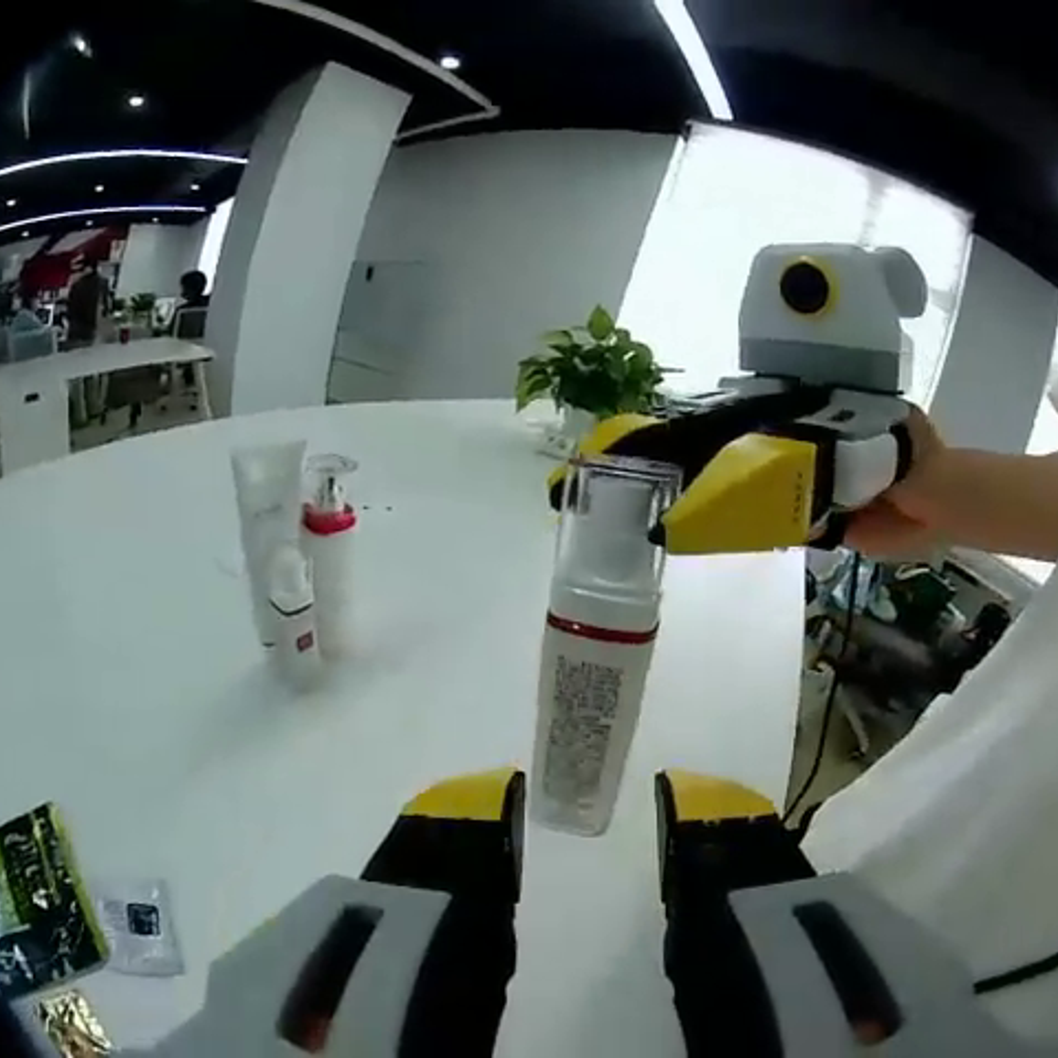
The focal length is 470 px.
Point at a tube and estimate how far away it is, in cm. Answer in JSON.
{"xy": [265, 468], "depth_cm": 24.8}
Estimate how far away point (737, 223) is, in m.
1.896
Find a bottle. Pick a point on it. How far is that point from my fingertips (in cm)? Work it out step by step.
Where the fingertips would meet: at (574, 739), depth ≈ 12.4 cm
Bottle: at (602, 605), depth ≈ 11.3 cm
Ahead = object depth - fingertip depth = 11.3 - 12.4 = -1.1 cm
Right of the fingertips ≈ 0.7 cm
Down from the fingertips ≈ -3.9 cm
Total distance = sqrt(ahead^2 + right^2 + down^2) = sqrt((-1.1)^2 + 0.7^2 + (-3.9)^2) = 4.1 cm
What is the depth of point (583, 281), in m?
2.290
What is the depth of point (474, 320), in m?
2.593
